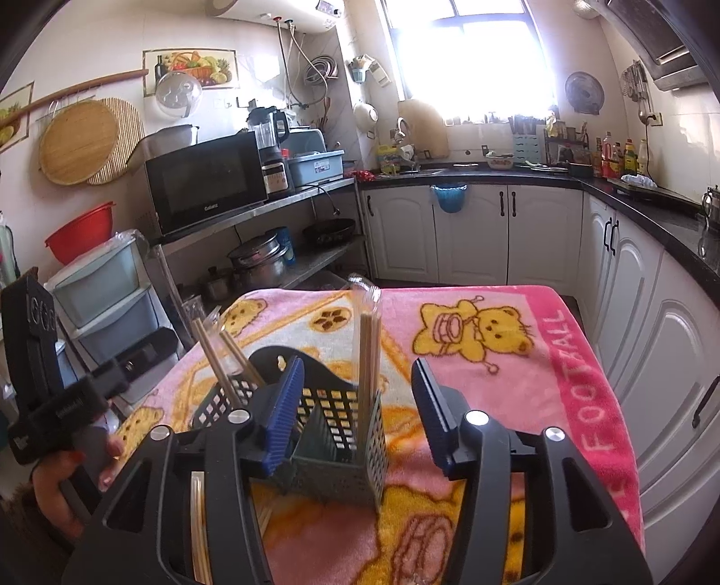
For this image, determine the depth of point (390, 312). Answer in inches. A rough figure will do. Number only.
22
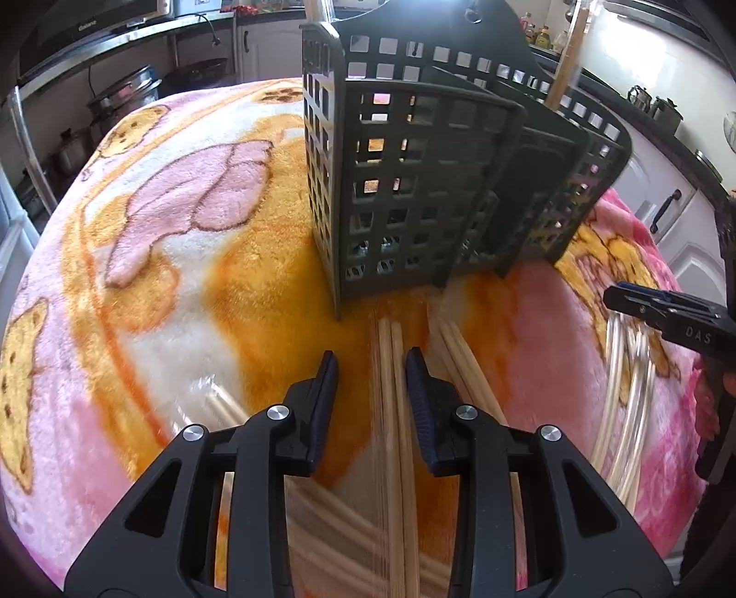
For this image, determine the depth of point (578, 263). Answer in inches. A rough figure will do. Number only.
7
